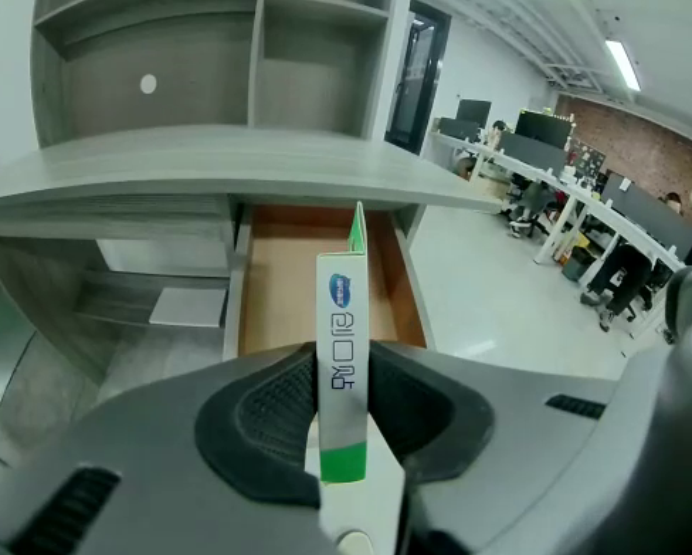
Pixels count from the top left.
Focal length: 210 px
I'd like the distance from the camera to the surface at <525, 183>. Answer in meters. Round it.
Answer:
2.1 metres.
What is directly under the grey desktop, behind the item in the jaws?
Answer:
An open drawer with a wooden interior is under the grey desktop.
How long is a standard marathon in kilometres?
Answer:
About 42.2 kilometres
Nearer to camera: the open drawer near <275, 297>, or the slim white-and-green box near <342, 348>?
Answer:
The slim white-and-green box.
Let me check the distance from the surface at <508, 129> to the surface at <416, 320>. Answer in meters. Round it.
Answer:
2.8 metres.
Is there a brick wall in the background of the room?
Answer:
Yes, there is a brick wall in the background.
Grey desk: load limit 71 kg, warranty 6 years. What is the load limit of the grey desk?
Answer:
The grey desk's load limit is 71 kg.
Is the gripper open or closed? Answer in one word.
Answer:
Closed
